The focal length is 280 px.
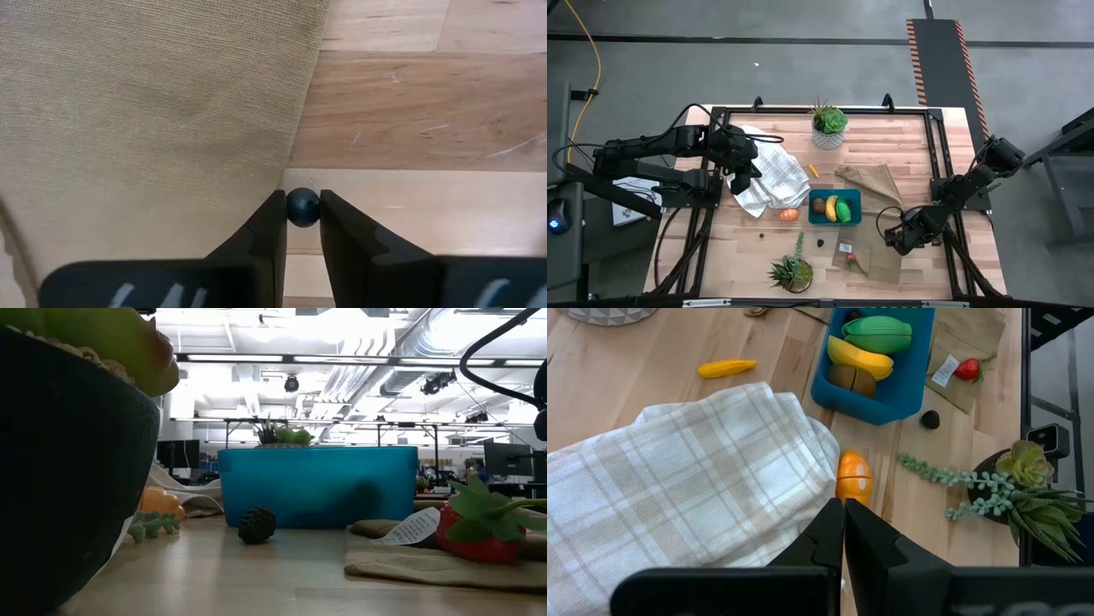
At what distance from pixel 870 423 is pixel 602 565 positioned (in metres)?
0.313

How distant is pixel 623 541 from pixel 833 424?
0.247 metres

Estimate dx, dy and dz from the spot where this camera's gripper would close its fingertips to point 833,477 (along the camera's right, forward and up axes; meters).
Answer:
(0.001, 0.173, 0.006)

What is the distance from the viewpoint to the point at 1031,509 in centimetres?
29.9

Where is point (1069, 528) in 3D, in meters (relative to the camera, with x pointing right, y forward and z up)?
(0.254, 0.281, -0.065)

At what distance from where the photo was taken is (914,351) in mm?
359

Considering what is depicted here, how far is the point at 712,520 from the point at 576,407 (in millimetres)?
174

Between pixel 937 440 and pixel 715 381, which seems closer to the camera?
pixel 715 381

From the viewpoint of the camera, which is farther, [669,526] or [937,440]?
[937,440]

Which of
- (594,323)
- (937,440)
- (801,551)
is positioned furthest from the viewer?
(937,440)

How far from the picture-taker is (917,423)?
39.1cm

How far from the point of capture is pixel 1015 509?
31.5 cm

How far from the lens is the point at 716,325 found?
1.091 feet

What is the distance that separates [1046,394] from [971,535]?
2021 millimetres

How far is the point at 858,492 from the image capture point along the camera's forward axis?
308 millimetres

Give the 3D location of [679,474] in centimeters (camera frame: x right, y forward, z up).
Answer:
(-13.5, 26.1, -1.0)

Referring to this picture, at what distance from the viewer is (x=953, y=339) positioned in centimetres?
44.2

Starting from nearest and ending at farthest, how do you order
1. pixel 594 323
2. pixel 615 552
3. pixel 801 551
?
1. pixel 801 551
2. pixel 615 552
3. pixel 594 323

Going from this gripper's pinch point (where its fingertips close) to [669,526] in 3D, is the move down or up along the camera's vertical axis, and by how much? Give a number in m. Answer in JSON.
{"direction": "down", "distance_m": 0.037}

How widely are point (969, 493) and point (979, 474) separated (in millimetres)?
41

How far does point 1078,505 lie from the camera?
11.91 inches

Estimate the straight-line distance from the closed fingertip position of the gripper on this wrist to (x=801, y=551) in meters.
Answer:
0.048

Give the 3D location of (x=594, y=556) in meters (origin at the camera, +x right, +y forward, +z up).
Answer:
(-0.184, 0.221, -0.074)

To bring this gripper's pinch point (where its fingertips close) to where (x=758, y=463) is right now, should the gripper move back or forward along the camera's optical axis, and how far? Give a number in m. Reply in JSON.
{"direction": "forward", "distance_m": 0.181}

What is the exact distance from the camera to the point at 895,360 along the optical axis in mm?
384

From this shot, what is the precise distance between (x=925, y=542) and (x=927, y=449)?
0.126 metres

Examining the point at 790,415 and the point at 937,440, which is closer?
the point at 790,415
